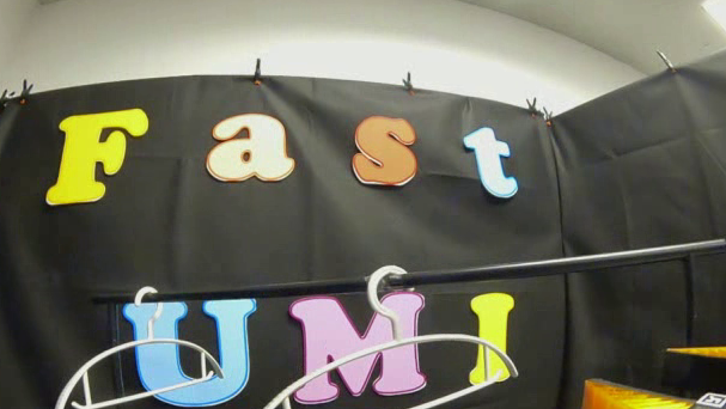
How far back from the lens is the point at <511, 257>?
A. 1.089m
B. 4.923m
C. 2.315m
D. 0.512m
A.
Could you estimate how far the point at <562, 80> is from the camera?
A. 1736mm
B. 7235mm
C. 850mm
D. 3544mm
A.
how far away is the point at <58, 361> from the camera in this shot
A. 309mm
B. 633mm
B.
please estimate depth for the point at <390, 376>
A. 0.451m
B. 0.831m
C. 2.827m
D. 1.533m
B.
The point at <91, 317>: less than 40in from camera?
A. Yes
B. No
A.
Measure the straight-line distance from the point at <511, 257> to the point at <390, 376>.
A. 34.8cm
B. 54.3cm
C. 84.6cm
B.
